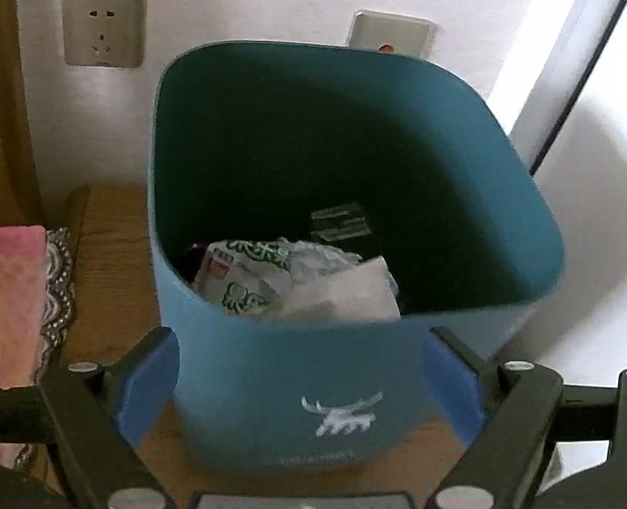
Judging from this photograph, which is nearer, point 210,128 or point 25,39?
point 210,128

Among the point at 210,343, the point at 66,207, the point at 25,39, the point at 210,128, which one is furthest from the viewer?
the point at 66,207

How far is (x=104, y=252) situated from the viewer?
56.0 cm

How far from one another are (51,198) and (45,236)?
0.16 meters

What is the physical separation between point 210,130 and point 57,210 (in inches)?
14.33

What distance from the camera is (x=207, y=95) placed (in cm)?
36.0

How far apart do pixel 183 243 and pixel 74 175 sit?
0.946ft

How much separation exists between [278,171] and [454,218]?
5.59 inches

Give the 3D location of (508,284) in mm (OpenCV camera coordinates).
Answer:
(119, 20, 325)

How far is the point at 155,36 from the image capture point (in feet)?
1.63

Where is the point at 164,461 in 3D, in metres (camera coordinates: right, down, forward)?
(-0.127, 0.181, 0.445)

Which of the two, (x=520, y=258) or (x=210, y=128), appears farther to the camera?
(x=210, y=128)

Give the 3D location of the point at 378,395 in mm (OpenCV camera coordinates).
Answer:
(35, 78, 299)

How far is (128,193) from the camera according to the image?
24.21 inches

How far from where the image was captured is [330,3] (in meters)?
0.49

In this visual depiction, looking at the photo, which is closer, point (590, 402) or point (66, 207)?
point (590, 402)

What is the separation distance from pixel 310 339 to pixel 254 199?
239mm

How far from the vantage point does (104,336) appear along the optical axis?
19.78 inches

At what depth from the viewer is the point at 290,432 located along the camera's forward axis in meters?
0.33

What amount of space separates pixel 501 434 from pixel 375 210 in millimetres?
396

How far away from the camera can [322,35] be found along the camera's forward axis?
52.4 cm

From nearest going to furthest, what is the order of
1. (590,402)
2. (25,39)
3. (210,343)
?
(590,402), (210,343), (25,39)

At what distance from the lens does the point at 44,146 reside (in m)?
0.58
